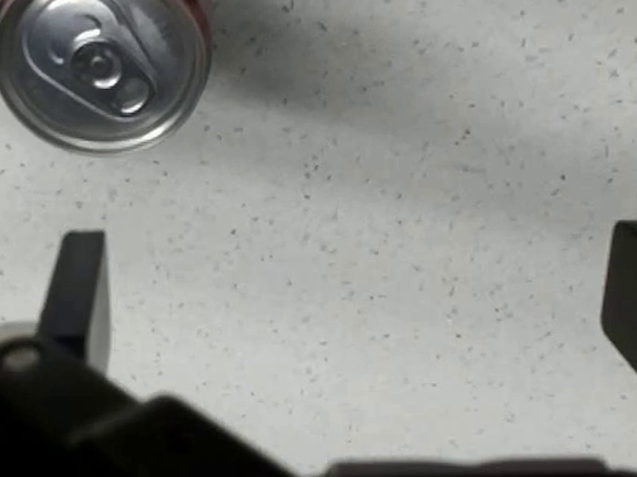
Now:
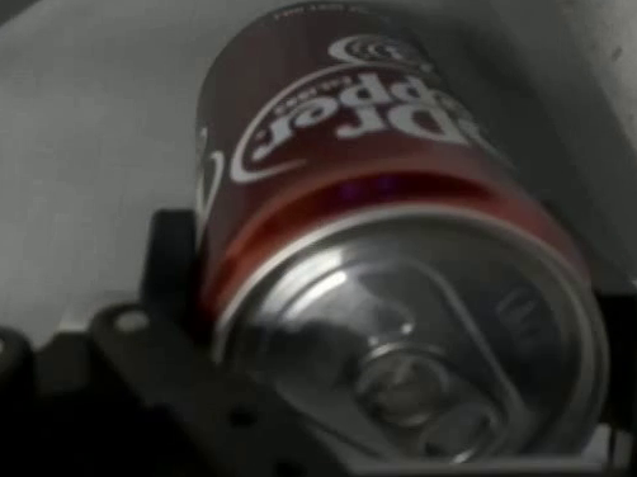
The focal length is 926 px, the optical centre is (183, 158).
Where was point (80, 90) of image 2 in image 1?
out of view
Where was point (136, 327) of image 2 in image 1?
on the gripper
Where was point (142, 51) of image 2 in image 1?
out of view
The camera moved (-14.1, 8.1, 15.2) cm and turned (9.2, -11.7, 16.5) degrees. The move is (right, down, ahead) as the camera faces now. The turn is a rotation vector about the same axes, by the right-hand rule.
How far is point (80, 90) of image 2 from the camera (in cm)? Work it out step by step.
In image 1: out of view, so can't triangulate
Estimated depth ≈ 22.7 cm
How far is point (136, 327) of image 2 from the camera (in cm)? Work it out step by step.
In image 1: it moves with the camera, so can't triangulate
Estimated depth ≈ 12.0 cm
